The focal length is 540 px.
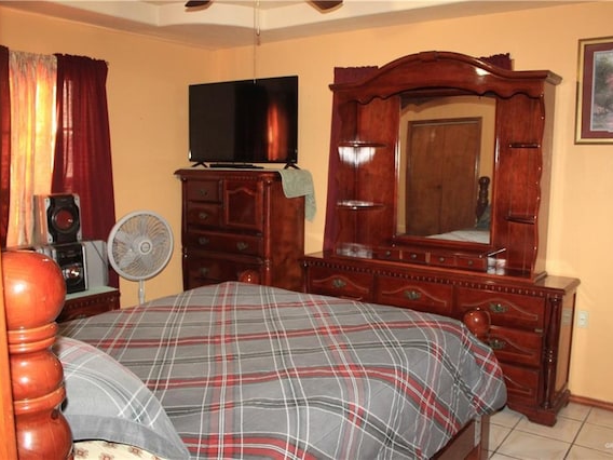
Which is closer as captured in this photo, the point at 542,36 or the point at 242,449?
the point at 242,449

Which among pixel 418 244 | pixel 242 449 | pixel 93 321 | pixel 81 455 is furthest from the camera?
pixel 418 244

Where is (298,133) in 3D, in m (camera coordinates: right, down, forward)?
(-0.06, -0.78, 4.39)

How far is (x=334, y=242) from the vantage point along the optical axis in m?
4.12

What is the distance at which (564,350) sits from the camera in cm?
318

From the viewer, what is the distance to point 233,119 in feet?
14.4

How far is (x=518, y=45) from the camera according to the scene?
3.37 m

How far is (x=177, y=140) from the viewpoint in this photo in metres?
4.75

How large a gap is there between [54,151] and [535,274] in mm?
3257

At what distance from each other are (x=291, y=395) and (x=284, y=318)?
77 cm

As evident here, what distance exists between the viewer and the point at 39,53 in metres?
3.75

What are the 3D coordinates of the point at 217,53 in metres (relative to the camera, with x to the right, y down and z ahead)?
(-0.80, -1.58, 4.90)

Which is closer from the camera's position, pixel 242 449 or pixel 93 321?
pixel 242 449

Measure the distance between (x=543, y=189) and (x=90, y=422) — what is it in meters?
2.82

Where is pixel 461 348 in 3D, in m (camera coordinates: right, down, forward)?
(0.61, 0.46, 2.11)

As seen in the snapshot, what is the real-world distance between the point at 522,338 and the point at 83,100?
3.34 meters

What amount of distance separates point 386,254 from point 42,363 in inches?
120

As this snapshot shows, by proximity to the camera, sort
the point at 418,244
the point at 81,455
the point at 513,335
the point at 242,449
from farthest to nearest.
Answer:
1. the point at 418,244
2. the point at 513,335
3. the point at 242,449
4. the point at 81,455

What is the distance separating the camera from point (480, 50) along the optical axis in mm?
3501

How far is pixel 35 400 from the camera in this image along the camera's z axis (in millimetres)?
678

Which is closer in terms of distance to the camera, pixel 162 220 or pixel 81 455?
pixel 81 455

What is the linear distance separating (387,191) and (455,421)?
6.62 ft

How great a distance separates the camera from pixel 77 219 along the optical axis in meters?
3.51
